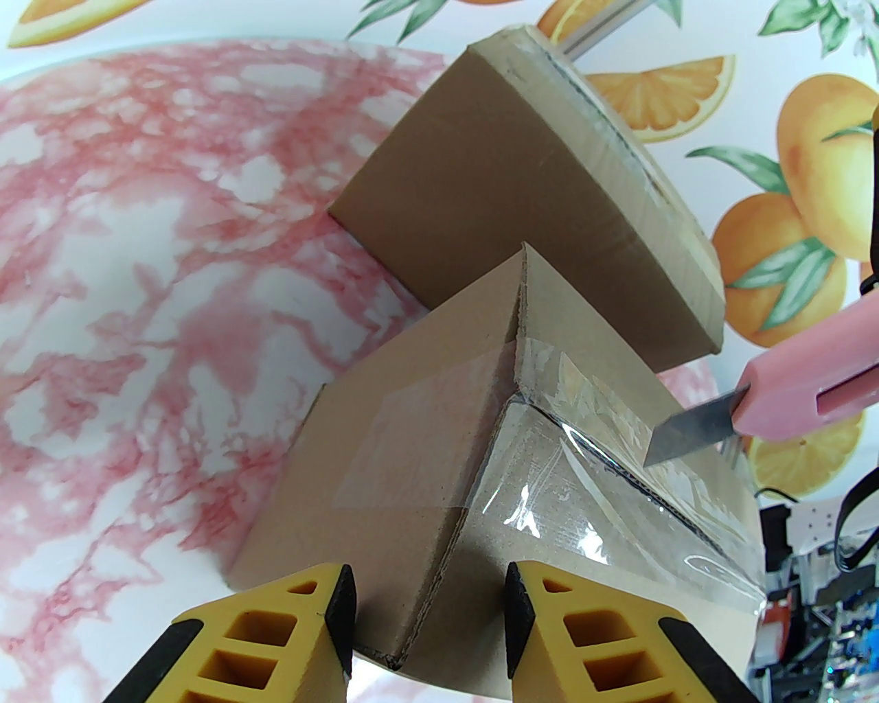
Which way must you shift to be aligned with the pink utility knife at 803,398: left or right? Right
How much do I need to move up or down, in my own frame, to center the gripper on the pink utility knife at 803,398 (inches)? Roughly is fine. 2 in up
